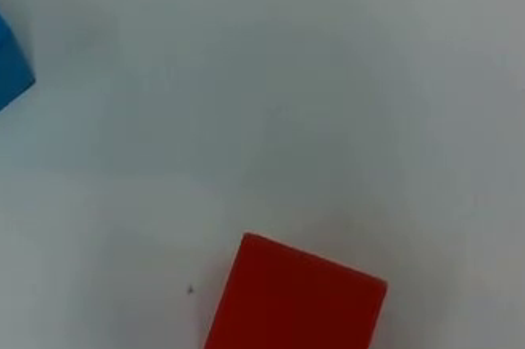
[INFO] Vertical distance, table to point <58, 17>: 0.0 centimeters
